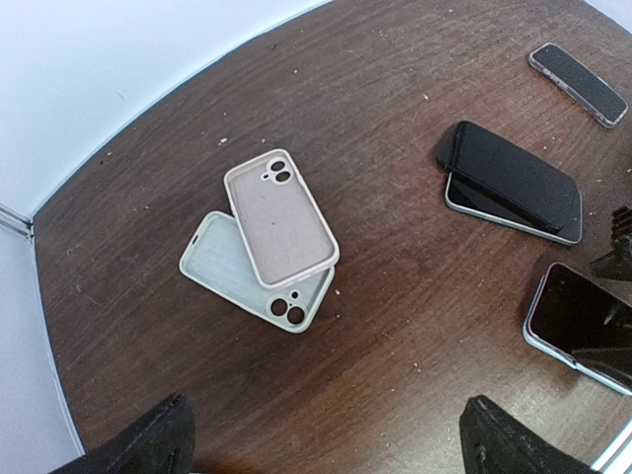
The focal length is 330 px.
1. Check whether the beige case located at <290, 242> measures more than 20 cm from side to side.
No.
2. Distance of the whitish case located at <213, 261> from the lens (cm)?
32.2
3. Find the depth of the beige case located at <290, 242>. Use cm.
30.2
